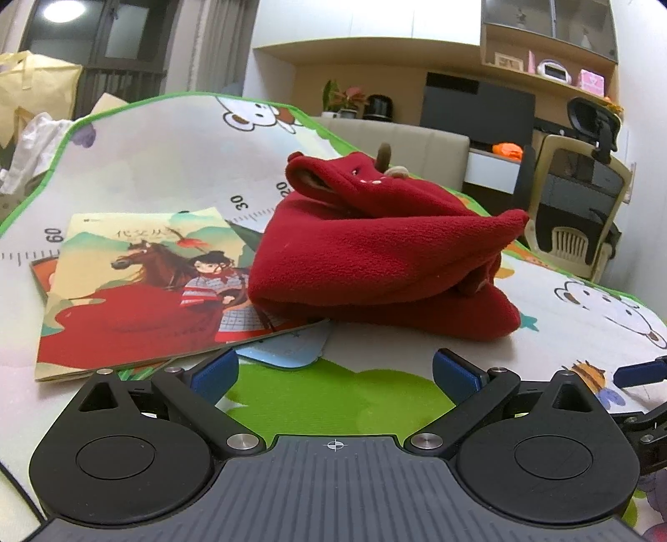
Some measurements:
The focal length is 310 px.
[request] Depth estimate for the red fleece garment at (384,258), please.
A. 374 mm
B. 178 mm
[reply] B.
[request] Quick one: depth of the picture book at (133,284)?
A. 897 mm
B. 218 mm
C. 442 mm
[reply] B.
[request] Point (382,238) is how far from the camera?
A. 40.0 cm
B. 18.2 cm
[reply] B.
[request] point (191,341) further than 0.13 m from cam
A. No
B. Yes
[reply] B.
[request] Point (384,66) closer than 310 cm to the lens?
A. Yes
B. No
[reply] A.
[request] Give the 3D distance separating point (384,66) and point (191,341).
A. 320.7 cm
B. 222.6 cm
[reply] B.
